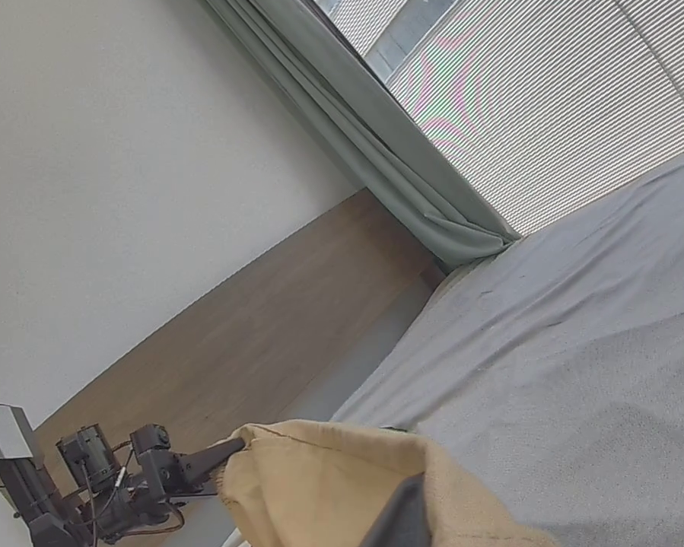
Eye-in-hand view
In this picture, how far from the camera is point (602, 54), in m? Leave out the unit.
0.85

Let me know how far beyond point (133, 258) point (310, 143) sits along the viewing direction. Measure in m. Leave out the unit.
0.45

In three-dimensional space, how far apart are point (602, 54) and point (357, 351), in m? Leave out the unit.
1.16

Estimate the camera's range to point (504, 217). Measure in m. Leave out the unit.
1.31

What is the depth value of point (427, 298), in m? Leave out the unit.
1.45

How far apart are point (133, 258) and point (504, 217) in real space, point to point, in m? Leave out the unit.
1.20

